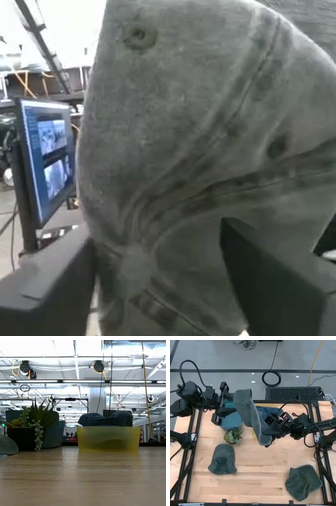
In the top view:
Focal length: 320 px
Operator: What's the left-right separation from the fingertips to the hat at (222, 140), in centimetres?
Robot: 1.7 cm right.
